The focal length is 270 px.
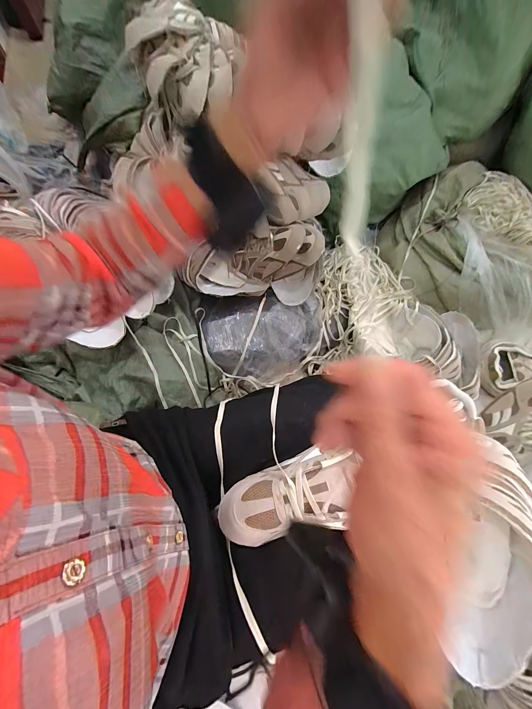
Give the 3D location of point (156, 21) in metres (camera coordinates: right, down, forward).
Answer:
(-0.210, -0.640, 0.520)

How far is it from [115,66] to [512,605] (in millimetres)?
1582

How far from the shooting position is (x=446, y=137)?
3.275ft

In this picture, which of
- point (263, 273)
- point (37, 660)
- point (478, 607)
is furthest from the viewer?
point (263, 273)

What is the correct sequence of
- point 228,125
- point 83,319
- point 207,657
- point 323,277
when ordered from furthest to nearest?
point 323,277
point 228,125
point 207,657
point 83,319

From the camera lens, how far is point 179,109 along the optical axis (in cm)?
62.8

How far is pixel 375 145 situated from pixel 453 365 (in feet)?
2.082

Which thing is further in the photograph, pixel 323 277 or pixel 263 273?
pixel 323 277

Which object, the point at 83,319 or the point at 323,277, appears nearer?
the point at 83,319

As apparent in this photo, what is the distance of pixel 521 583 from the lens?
1.076 ft

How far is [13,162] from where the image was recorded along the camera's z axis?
40.95 inches

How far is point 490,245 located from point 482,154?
0.441 meters

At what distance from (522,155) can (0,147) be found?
6.374 ft

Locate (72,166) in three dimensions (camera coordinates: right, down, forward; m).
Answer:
(-0.803, -0.780, 1.123)

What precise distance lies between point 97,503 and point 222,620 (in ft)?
0.883

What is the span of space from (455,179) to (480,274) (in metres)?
0.447

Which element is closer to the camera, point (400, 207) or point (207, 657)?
point (207, 657)

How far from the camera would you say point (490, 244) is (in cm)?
89.2

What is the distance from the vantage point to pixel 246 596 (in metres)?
0.337

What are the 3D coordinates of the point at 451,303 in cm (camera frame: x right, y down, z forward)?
(62.1, -17.1, 90.4)

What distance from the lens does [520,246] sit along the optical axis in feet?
2.871

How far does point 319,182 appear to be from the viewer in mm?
668

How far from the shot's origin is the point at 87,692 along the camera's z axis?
126 mm
